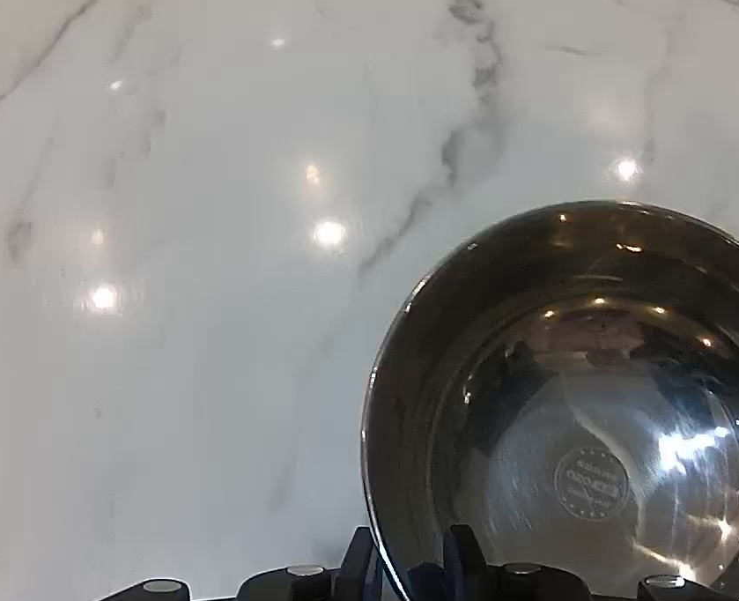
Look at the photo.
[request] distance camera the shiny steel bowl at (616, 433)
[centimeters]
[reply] Around 18 cm.
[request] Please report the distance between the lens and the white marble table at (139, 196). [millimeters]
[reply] I'd estimate 270 mm.
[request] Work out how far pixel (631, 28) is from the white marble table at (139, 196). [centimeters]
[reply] I'd say 26 cm.
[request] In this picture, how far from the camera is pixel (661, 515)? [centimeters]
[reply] Pixel (661, 515) sits about 17 cm away.
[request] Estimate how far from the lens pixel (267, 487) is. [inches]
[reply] Approximately 8 in.
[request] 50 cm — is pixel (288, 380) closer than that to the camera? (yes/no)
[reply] yes
